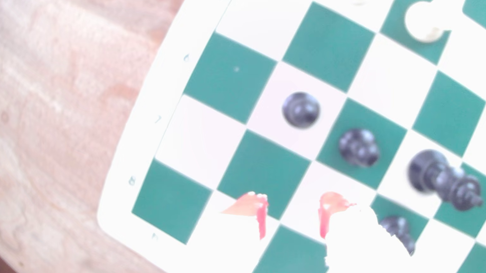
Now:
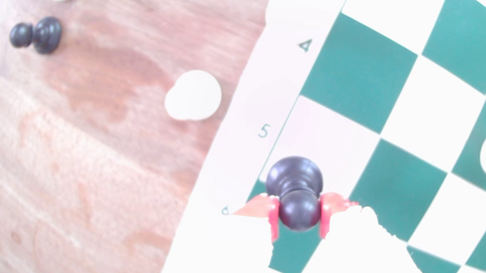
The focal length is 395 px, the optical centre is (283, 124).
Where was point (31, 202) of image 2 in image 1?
[28, 77]
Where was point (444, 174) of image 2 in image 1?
[368, 34]
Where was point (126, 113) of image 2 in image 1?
out of view
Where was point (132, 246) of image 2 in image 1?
[105, 101]
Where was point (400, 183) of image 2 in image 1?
[328, 38]
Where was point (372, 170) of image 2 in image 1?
[304, 25]
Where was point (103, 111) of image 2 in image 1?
out of view
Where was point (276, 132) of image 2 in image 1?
out of view
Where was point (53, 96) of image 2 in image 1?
out of view
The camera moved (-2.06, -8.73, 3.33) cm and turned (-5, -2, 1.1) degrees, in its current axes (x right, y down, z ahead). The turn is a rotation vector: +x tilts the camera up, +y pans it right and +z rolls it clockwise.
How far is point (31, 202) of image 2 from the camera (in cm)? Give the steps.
Same point in image 1: (28, 77)
Lens distortion: too large to triangulate
Depth ≈ 16.6 cm
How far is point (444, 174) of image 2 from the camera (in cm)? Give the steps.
Same point in image 1: (368, 34)
Lens distortion: too large to triangulate
Depth ≈ 15.8 cm
